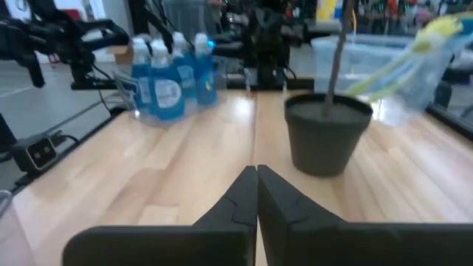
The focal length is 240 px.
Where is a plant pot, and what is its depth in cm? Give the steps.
Location: (324, 136)
Endpoints: (289, 134), (361, 134)
Apparent span = 361 − 289 = 72 px
Physical span ≈ 9.3 cm
Depth = focal length × physical span / apparent span = 240 × 9.3 / 72 = 31.0 cm
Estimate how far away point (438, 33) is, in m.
0.380
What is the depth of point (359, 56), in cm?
47.9
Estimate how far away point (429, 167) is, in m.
0.366
